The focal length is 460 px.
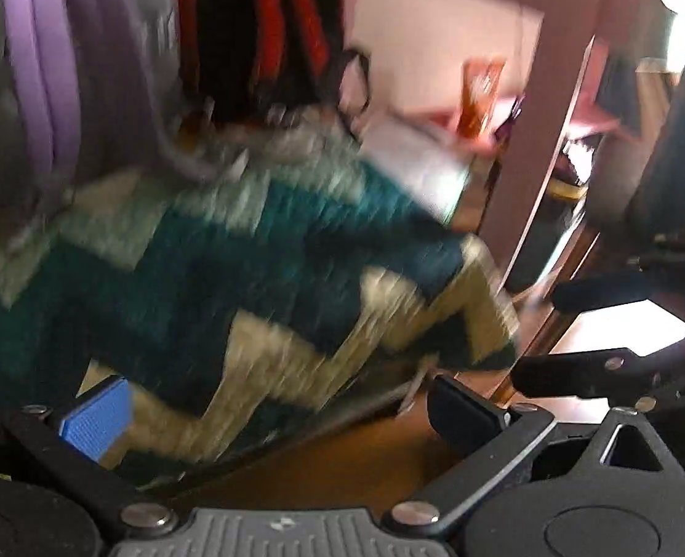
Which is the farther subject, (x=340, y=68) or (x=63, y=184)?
(x=340, y=68)

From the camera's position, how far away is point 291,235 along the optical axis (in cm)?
51.6

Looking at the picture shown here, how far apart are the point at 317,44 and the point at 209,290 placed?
0.44m

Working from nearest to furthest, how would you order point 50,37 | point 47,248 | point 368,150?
point 50,37 → point 47,248 → point 368,150

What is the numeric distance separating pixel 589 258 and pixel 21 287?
70.6cm

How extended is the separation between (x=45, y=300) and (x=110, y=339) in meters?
0.10

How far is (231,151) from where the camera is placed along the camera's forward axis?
59.5 cm

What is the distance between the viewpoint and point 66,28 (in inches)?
12.97

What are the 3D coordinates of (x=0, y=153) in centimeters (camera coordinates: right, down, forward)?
(-35.2, -13.1, 37.0)

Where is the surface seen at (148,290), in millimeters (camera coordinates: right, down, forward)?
(-193, 13, 431)

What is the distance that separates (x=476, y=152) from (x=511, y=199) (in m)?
0.42

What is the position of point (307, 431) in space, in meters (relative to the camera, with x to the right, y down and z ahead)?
(-0.046, 0.219, 0.635)

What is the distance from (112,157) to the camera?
0.48 metres

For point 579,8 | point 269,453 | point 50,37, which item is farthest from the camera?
point 269,453

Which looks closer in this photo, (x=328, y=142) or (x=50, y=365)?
(x=50, y=365)

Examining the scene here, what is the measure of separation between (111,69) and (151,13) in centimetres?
10.4

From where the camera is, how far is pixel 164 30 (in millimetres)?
461

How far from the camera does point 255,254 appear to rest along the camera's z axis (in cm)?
48.7

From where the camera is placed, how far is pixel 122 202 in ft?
1.73

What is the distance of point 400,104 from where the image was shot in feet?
3.29

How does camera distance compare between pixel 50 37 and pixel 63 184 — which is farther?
pixel 63 184

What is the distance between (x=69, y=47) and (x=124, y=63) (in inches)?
2.44

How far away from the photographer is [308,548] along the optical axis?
0.05 meters
